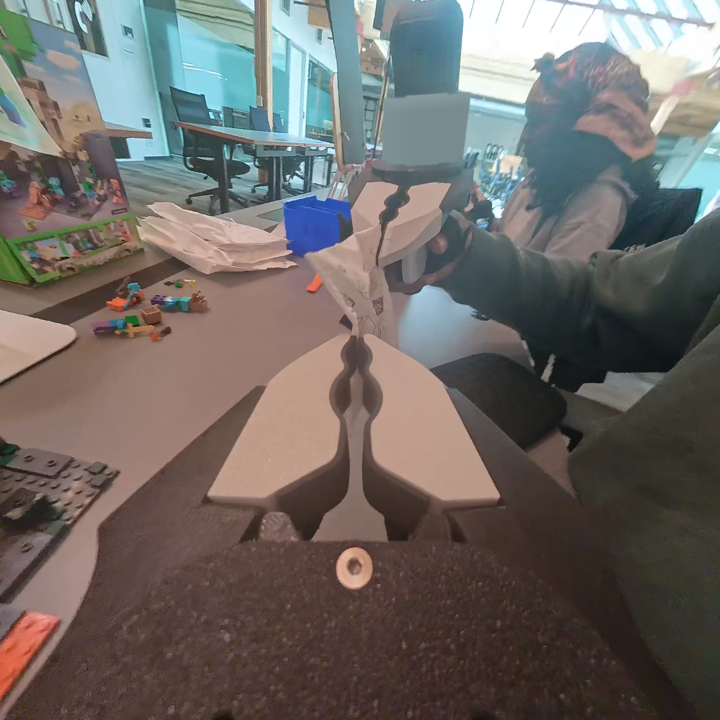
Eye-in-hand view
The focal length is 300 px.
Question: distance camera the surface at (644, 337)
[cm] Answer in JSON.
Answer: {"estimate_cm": 33.2}

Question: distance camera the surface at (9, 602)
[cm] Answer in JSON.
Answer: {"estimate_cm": 15.8}

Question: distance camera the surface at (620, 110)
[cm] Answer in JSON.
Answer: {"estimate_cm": 68.3}

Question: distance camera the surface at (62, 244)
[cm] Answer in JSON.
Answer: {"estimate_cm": 40.5}

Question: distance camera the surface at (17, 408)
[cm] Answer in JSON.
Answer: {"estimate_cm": 24.8}

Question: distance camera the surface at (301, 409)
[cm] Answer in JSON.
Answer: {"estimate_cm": 8.6}

